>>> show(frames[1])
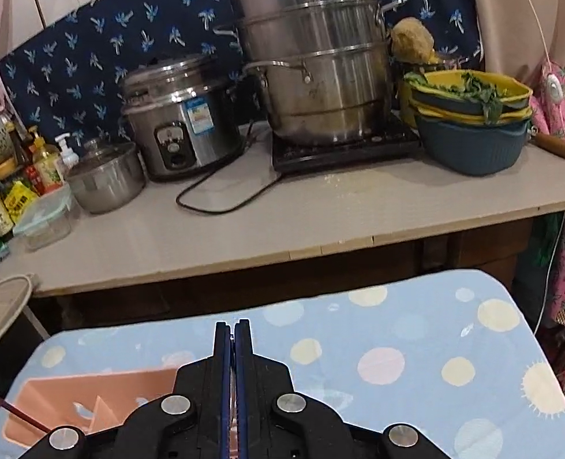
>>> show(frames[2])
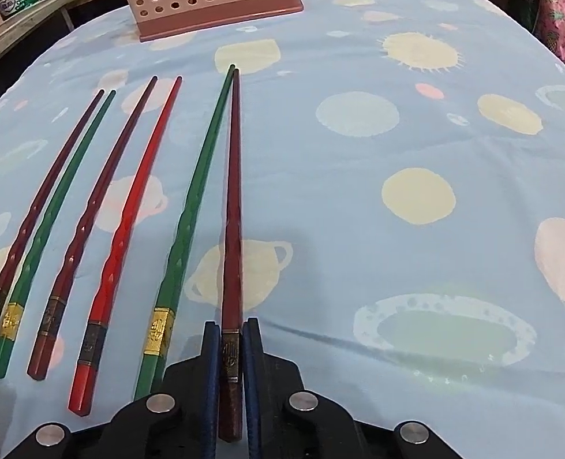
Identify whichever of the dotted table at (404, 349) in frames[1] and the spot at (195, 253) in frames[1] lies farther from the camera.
The spot at (195, 253) in frames[1].
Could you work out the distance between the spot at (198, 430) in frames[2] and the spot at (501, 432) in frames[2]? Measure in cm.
10.2cm.
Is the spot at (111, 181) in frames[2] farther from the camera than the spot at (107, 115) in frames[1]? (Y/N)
N.
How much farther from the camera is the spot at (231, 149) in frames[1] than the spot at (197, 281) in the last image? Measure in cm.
65.0cm.
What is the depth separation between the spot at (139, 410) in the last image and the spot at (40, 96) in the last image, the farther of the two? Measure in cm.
24.3cm.
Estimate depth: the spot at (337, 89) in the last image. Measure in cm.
22.1cm.
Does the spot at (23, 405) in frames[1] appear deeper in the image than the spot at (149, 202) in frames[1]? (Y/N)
N.
